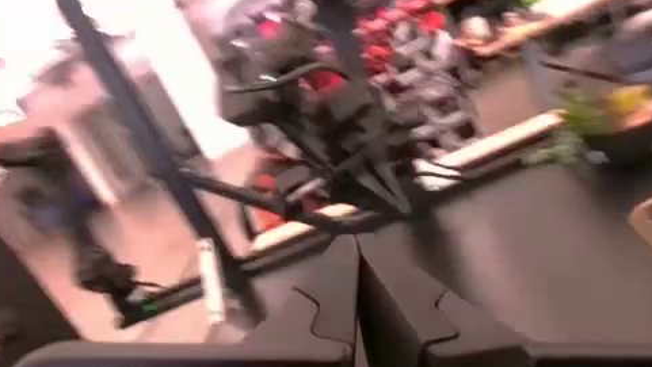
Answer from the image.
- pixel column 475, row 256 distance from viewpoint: 55 cm
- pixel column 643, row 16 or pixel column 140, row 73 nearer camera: pixel column 643, row 16
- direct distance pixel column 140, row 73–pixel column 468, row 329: 575 cm
